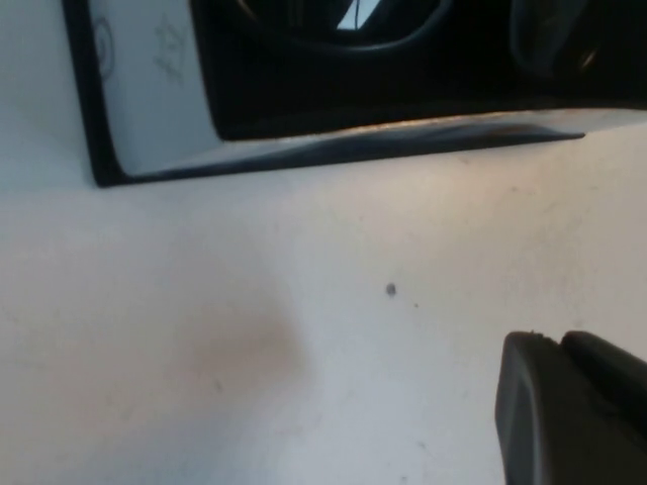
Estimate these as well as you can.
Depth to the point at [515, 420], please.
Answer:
It's roughly 10.4 cm from the lens.
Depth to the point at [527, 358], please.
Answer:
It's roughly 10.0 cm from the lens.
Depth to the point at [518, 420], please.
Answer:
It's roughly 10.2 cm from the lens.
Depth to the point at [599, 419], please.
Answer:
It's roughly 8.2 cm from the lens.
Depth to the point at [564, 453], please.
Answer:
It's roughly 7.4 cm from the lens.
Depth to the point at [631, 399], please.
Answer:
It's roughly 8.7 cm from the lens.
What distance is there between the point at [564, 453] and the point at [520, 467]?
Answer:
I get 3.0 cm.
